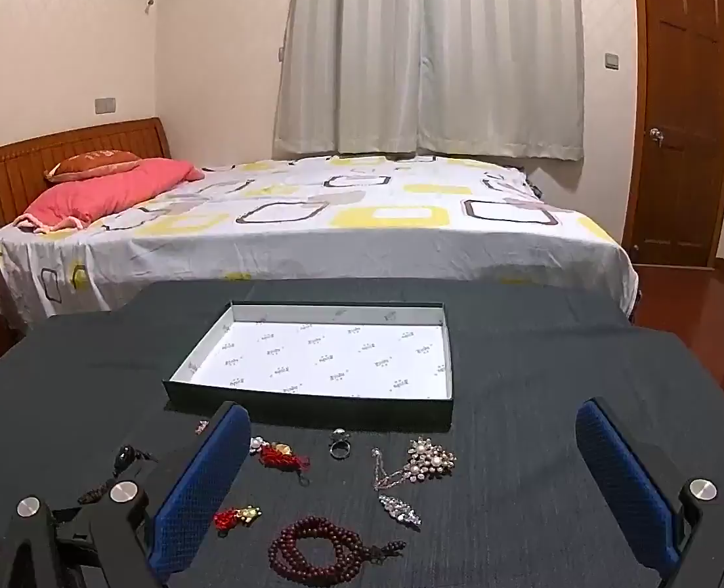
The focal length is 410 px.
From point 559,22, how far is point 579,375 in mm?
2047

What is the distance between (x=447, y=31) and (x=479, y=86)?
0.344m

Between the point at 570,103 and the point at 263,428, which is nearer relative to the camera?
the point at 263,428

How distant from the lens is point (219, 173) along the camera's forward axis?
6.518 ft

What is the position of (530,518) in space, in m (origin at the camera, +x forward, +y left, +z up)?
(0.271, -0.132, -0.186)

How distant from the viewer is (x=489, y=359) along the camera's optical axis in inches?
19.16

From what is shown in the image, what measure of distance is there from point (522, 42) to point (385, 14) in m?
0.725

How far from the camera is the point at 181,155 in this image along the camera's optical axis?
7.515 feet

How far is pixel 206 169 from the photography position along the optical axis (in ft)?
7.094

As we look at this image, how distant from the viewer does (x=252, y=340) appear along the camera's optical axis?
56.3 cm

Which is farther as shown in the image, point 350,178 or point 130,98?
point 130,98

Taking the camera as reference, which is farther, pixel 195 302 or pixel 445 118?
pixel 445 118

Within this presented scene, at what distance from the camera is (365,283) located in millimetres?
769

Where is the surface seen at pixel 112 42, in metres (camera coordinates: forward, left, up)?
(1.638, 1.491, 1.412)

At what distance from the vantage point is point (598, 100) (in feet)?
5.741

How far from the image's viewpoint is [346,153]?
207.4 centimetres

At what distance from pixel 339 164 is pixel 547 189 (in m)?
1.144

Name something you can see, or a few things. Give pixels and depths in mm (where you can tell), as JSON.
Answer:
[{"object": "bed", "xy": [303, 228], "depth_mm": 837}, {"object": "pearl brooch", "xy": [428, 460], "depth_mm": 335}, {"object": "door", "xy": [681, 115], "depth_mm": 1641}, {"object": "silver leaf pin", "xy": [398, 508], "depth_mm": 298}, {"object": "dark red bead bracelet", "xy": [318, 550]}, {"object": "ring", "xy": [339, 445]}]
